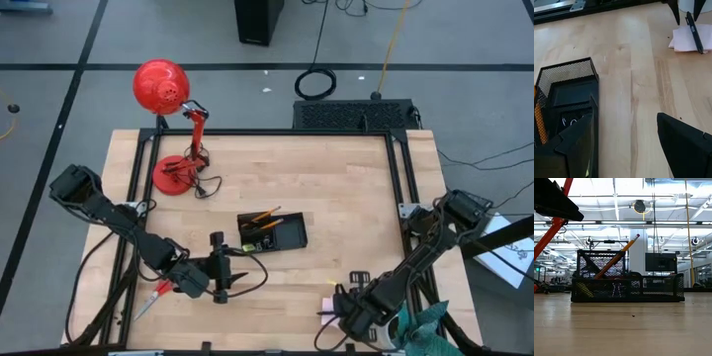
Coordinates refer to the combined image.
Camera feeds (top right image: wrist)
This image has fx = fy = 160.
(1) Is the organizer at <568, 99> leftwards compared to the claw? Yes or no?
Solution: yes
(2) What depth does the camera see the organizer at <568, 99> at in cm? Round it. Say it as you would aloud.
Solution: thirty-one centimetres
